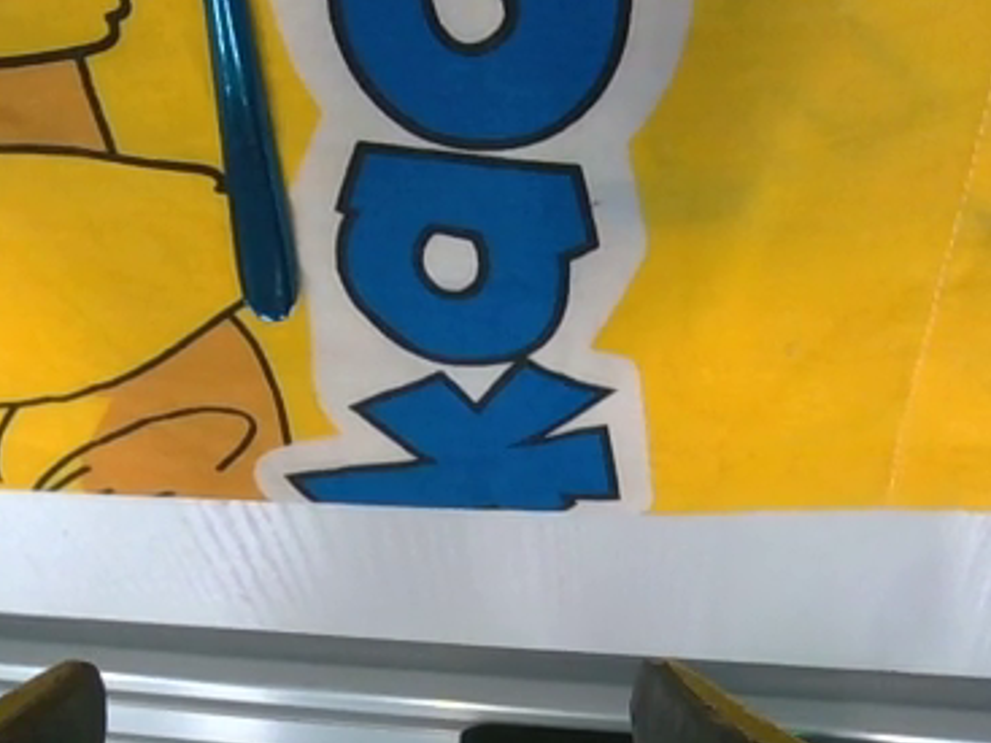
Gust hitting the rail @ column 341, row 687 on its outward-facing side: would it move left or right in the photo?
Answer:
right
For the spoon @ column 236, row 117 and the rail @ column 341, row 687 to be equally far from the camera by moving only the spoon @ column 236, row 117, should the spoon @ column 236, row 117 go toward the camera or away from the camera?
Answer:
away from the camera
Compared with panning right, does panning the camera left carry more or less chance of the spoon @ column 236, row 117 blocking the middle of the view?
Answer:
more
